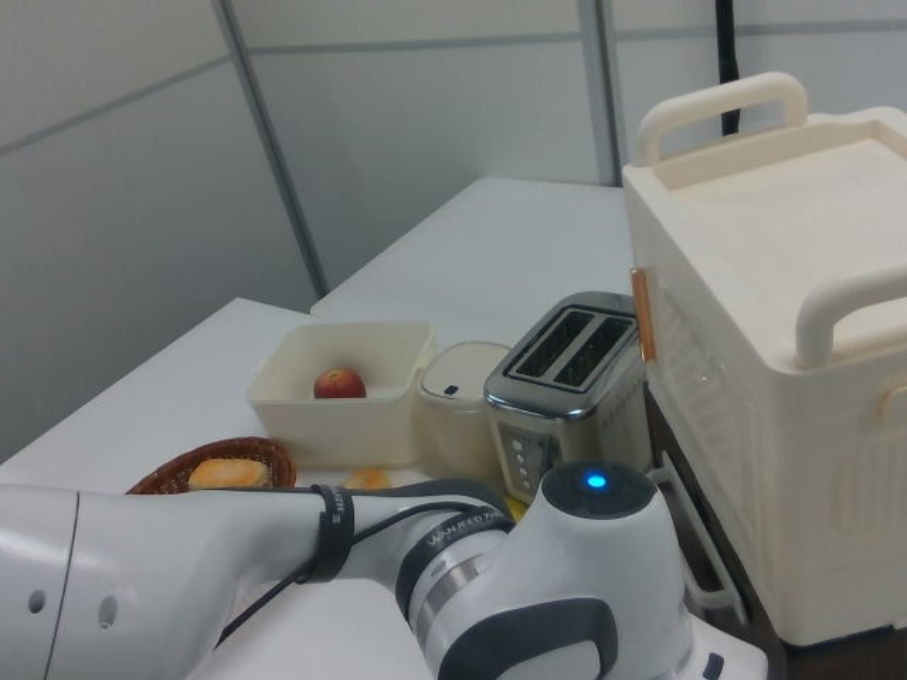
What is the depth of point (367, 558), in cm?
59.1
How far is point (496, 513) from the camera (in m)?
0.60
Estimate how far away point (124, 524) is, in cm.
42.9
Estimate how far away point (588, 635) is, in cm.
50.6
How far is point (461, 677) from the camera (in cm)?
50.4
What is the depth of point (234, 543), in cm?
47.7
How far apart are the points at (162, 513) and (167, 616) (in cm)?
5.7
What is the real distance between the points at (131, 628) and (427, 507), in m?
0.23
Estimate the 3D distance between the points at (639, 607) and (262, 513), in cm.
23.7
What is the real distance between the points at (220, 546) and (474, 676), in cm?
16.6
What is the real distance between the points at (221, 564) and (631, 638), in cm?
25.7
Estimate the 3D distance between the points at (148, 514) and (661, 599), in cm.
30.7
